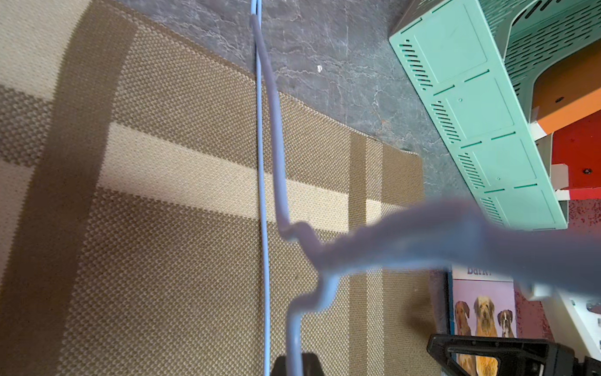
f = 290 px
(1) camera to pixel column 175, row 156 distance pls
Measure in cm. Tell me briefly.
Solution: Roughly 16.2 cm.
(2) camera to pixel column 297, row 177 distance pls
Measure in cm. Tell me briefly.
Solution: Roughly 21.7 cm.
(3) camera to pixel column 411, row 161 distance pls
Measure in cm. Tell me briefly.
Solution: Roughly 32.2 cm.
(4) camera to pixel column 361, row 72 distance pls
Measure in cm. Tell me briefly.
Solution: Roughly 30.7 cm.
